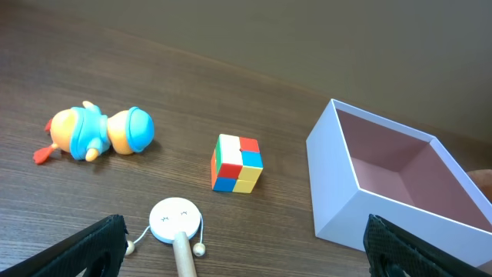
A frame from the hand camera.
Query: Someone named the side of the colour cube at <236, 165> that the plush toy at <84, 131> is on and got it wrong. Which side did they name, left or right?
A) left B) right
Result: B
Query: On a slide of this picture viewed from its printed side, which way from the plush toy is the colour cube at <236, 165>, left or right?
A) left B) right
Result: B
